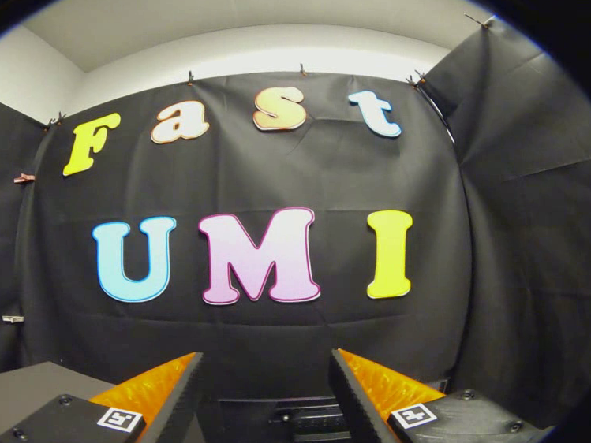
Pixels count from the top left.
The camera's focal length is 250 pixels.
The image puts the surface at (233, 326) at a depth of 681 mm.
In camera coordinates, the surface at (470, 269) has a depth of 766 mm.
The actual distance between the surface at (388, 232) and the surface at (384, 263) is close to 115 mm.
